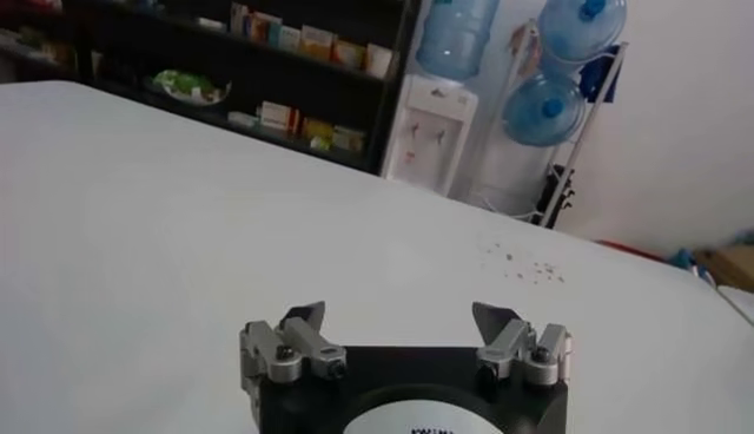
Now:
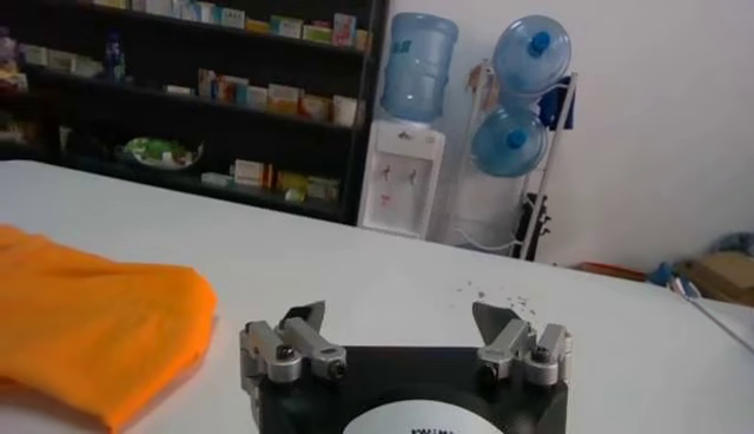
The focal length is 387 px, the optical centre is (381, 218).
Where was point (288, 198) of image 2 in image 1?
[312, 145]
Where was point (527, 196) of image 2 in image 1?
[553, 168]
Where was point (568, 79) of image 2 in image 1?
[616, 49]
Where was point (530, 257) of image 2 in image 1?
[550, 229]
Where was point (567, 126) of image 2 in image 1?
[607, 99]
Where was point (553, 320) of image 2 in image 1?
[575, 290]
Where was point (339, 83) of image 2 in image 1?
[375, 31]
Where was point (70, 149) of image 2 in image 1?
[101, 75]
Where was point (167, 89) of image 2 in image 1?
[199, 21]
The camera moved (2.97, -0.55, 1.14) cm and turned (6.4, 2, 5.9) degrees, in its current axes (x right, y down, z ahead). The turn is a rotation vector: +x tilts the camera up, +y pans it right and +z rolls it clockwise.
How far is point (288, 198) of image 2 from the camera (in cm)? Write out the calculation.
Match in image 1: (312, 145)
Lens distortion: small
Corrected for the turn = (312, 145) rotated by (-6.4, -2, -5.9) degrees = (294, 197)
Shift in x = 294 − 288 = 6 px, too small to triangulate
Estimated depth ≈ 177.1 cm
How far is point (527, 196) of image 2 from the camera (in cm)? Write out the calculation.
Match in image 1: (553, 168)
Lens distortion: small
Corrected for the turn = (553, 168) rotated by (-6.4, -2, -5.9) degrees = (532, 196)
Shift in x = 532 − 527 = 5 px, too small to triangulate
Estimated depth ≈ 183.4 cm
